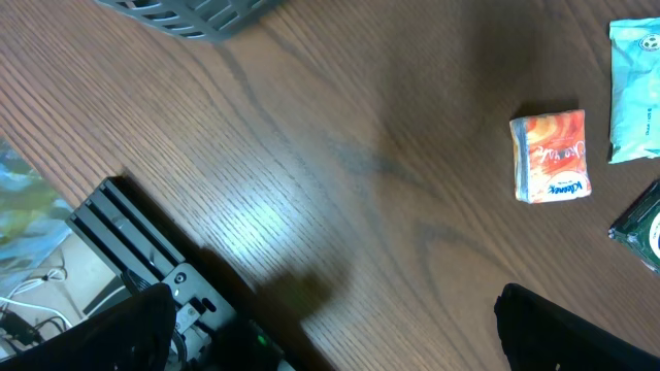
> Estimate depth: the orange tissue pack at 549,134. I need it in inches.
10.6 inches.
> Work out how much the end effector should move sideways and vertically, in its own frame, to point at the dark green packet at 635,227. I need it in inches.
Right by 10.3 inches, then down by 3.4 inches.
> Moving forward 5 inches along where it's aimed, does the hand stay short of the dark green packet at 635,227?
Yes.
